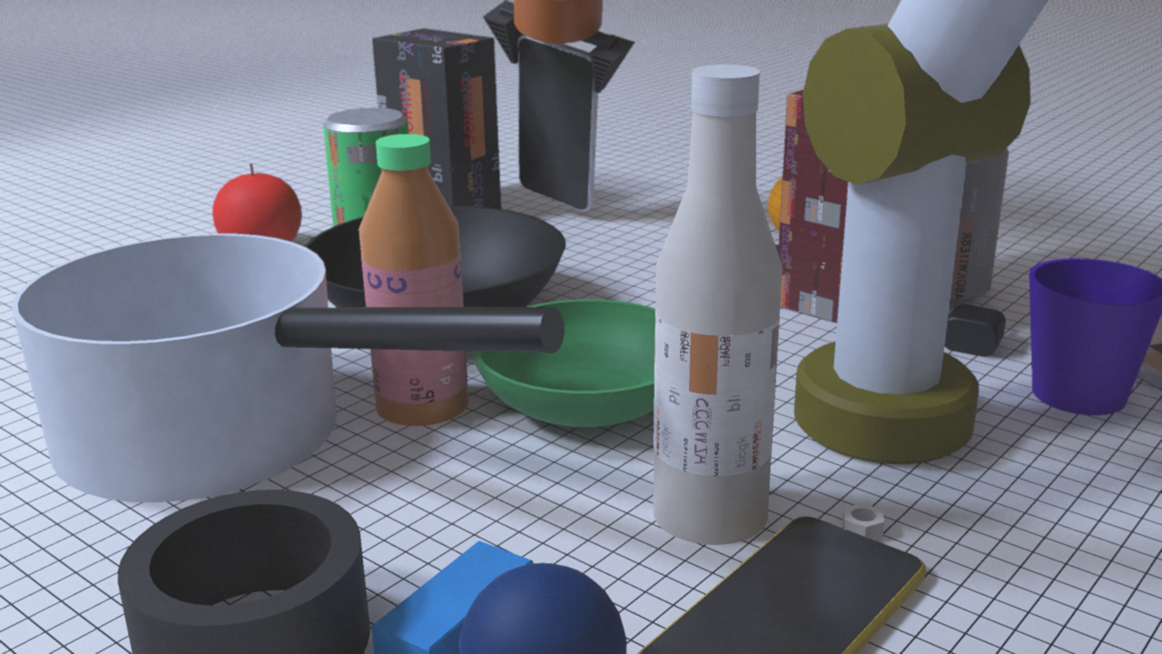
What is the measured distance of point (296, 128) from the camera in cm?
139.4

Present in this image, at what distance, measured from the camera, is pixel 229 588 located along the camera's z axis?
21.84 inches

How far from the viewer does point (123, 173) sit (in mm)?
1226

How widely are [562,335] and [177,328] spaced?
12.80 inches

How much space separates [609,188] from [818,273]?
35.7cm

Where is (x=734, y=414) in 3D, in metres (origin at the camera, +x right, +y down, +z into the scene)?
(0.074, 0.042, 0.563)

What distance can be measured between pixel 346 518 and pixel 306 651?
0.222 feet

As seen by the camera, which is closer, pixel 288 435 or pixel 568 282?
pixel 288 435

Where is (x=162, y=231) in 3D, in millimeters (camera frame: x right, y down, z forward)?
(-375, -86, 1054)

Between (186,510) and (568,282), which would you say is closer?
(186,510)

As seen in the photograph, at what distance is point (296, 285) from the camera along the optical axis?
2.425 ft

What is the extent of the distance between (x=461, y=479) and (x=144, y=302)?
0.253m

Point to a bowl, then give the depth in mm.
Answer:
(583, 362), 773 mm

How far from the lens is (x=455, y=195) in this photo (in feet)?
3.387

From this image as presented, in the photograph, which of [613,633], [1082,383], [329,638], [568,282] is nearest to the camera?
[613,633]

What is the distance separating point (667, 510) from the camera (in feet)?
1.960

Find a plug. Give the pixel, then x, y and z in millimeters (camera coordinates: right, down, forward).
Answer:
[974,330], at (262, 2, 785)

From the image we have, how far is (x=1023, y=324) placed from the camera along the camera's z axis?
0.838 m

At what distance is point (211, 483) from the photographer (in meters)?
0.638
